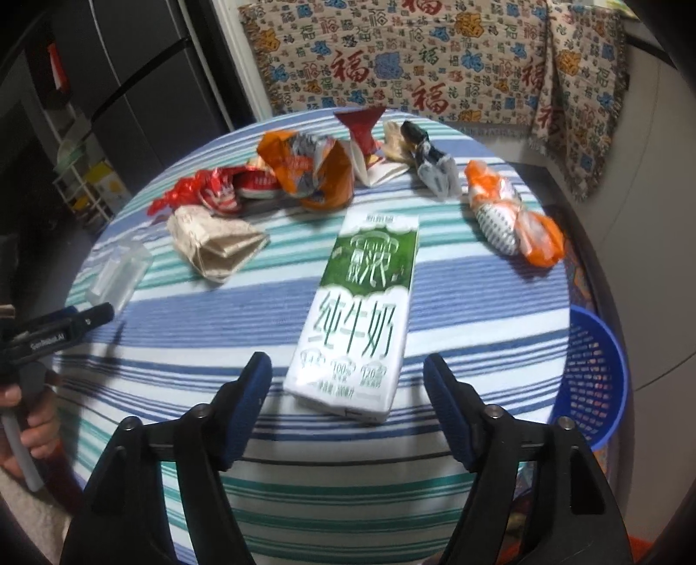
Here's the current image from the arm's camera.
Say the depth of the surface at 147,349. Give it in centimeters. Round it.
18 centimeters

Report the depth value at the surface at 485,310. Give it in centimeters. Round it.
15 centimeters

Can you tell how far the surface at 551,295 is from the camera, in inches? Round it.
6 inches

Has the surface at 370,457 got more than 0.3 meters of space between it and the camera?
No

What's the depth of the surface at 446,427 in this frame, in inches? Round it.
3 inches

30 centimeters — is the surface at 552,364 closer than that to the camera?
Yes

